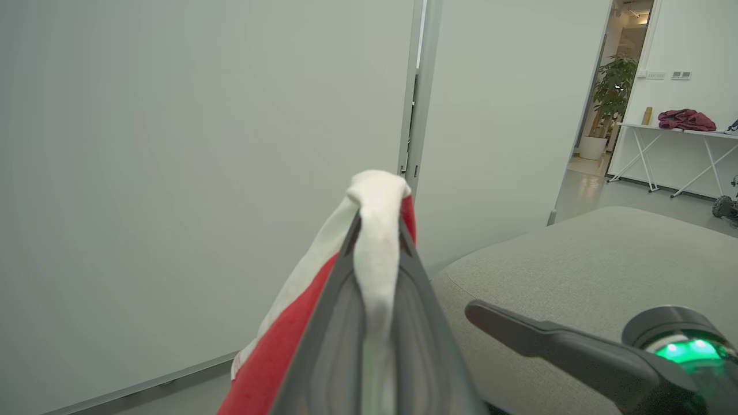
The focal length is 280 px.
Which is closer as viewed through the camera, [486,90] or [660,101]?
[486,90]

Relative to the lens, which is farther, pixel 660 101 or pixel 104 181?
pixel 660 101

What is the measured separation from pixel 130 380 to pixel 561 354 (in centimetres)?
77.3

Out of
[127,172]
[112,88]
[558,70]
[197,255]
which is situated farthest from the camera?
[558,70]

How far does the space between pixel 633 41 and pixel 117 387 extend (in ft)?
18.554

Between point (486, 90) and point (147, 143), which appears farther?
point (486, 90)

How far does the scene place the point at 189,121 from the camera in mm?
468

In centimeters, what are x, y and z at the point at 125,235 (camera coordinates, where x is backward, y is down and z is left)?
(-46.7, 6.5, 41.8)

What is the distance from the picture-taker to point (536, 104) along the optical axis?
1.014 meters

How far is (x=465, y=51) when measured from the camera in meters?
0.762

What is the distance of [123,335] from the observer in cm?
50.9

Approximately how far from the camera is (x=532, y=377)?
1.359ft

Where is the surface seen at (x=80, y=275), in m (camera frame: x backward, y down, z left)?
(-0.446, 0.130, 0.484)

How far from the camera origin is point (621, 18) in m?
3.674

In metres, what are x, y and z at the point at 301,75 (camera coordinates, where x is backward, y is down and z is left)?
(-0.551, -0.240, 0.133)

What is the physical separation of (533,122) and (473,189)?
1.181 ft

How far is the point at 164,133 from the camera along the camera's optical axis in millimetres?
453

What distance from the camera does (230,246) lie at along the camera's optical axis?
576 millimetres

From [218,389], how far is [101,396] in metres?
0.221

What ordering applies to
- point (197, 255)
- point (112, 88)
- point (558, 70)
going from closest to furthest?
point (112, 88), point (197, 255), point (558, 70)

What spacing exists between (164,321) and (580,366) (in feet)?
2.243

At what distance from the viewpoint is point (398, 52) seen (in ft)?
2.160

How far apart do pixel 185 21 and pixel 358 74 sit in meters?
0.325
